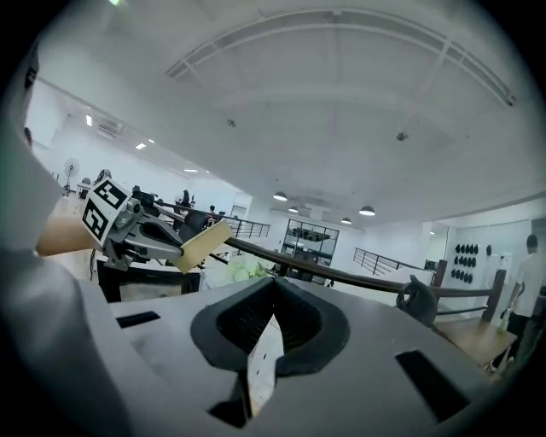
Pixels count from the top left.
1. quick check: point column 225, row 132 or point column 348, row 126 closer to cam?
(1) point column 348, row 126
(2) point column 225, row 132
(1)
2. I want to know how far point column 225, row 132 is from point column 235, row 117.
(1) 3.4 ft
(2) 6.5 ft
(3) 0.9 ft
(4) 1.7 ft
(4)
3. Please give distance of point column 375, row 286 from point column 249, row 274.
(1) 1.7 ft
(2) 3.1 ft
(3) 5.4 ft
(2)
4. Kindly provide the distance between point column 348, row 126 and point column 256, row 130.
(1) 2.3 ft
(2) 3.9 ft
(3) 6.7 ft
(4) 11.5 ft
(3)
5. What distance separates point column 189, row 228 from the camera?
(1) 1.8 ft
(2) 3.4 ft
(2)
6. Checking: how far is point column 256, row 130 from my camera right now?
(1) 8.8 ft
(2) 14.3 ft
(1)
